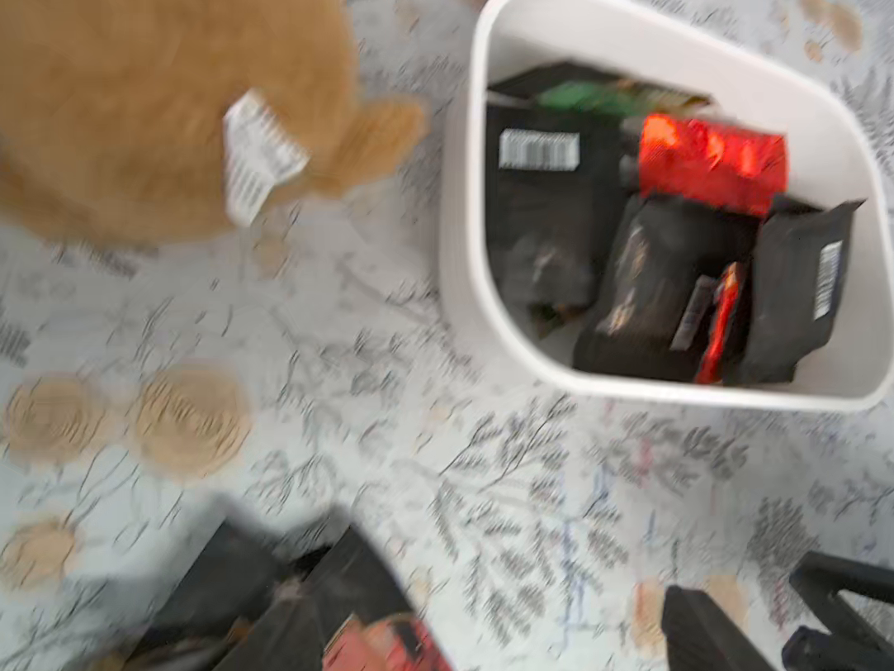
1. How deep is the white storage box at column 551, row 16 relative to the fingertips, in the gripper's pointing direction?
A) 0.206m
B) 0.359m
A
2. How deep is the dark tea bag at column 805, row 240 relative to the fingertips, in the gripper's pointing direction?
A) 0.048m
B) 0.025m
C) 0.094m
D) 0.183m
D
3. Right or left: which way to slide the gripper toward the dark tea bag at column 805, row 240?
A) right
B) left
A
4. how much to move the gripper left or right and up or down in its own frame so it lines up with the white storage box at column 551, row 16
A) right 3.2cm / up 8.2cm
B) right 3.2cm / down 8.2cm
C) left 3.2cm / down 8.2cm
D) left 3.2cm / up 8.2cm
A
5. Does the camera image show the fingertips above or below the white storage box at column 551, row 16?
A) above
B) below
B
